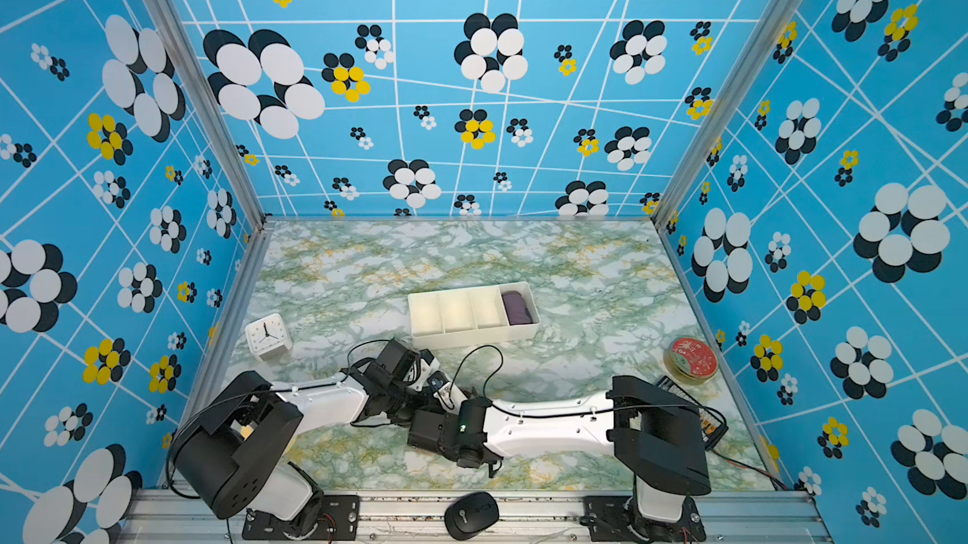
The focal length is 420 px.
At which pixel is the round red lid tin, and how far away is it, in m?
(688, 360), 0.903 m
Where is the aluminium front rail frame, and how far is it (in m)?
(160, 535), 0.738 m
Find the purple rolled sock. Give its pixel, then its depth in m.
(516, 308), 0.970 m
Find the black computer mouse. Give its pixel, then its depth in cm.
(466, 515), 73.2 cm
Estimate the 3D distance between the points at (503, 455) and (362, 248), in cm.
71.3
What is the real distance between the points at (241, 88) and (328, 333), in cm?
59.6
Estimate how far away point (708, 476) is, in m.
0.451
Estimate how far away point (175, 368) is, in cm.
89.7
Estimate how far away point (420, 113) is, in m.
1.015
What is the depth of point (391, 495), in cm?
78.5
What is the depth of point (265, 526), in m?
0.744
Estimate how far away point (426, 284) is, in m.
1.083
